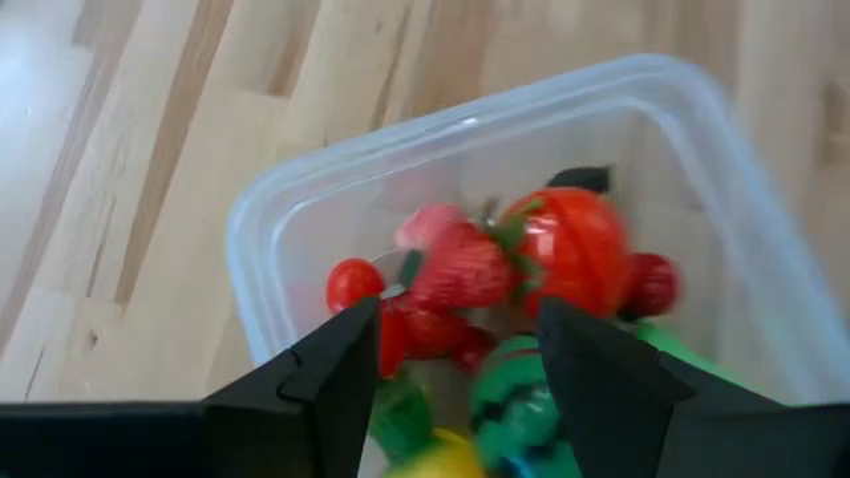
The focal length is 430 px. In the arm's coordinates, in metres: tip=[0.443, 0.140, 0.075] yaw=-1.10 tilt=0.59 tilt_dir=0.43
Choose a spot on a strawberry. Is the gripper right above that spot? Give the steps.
Strawberry: at (465, 278)
Going straight down, the gripper lands at: (453, 327)
Offset right in the picture ≈ 0.003 m
Offset up in the picture ≈ 0.015 m
Picture right, in the arm's axes = (cos(yaw), sin(yaw)) = (cos(-1.10), sin(-1.10)) = (0.454, -0.891)
Picture up, in the arm's axes = (-sin(yaw), cos(yaw)) = (0.891, 0.454)
Move = offset right × picture right + offset up × picture up = 0.003 × (0.454, -0.891) + 0.015 × (0.891, 0.454) = (0.015, 0.004) m
Goal = tip + move = (0.443, 0.140) + (0.015, 0.004) = (0.458, 0.144) m
Distance to move = √(0.015² + 0.004²) = 0.016 m
Lined up (within 0.02 m)? 0.016 < 0.02, so yes
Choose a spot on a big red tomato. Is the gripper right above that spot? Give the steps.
Big red tomato: at (574, 240)
Going straight down, the gripper lands at: (453, 327)
Offset right in the picture ≈ 0.040 m
Offset up in the picture ≈ 0.028 m
Picture right, in the arm's axes = (cos(yaw), sin(yaw)) = (cos(-1.10), sin(-1.10)) = (0.454, -0.891)
Picture up, in the arm's axes = (-sin(yaw), cos(yaw)) = (0.891, 0.454)
Move = offset right × picture right + offset up × picture up = 0.040 × (0.454, -0.891) + 0.028 × (0.891, 0.454) = (0.043, -0.023) m
Goal = tip + move = (0.443, 0.140) + (0.043, -0.023) = (0.486, 0.117) m
Distance to move = √(0.043² + (-0.023)²) = 0.049 m
Lined up (within 0.02 m)? 0.049 ≥ 0.02, so no
